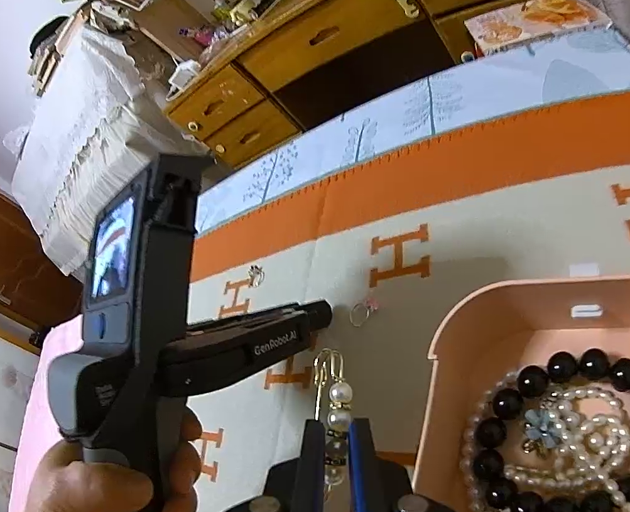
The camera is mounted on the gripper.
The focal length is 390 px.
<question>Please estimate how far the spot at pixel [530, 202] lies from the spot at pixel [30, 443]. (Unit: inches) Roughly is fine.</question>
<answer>about 73 in</answer>
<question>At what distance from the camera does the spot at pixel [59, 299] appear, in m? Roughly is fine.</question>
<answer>about 2.84 m</answer>
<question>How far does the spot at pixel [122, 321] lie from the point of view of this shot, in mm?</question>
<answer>about 141 mm</answer>
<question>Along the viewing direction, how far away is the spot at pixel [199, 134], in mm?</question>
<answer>about 1218 mm</answer>
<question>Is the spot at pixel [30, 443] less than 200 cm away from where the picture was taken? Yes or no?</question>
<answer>yes</answer>
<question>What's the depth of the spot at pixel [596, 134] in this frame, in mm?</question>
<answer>about 208 mm</answer>
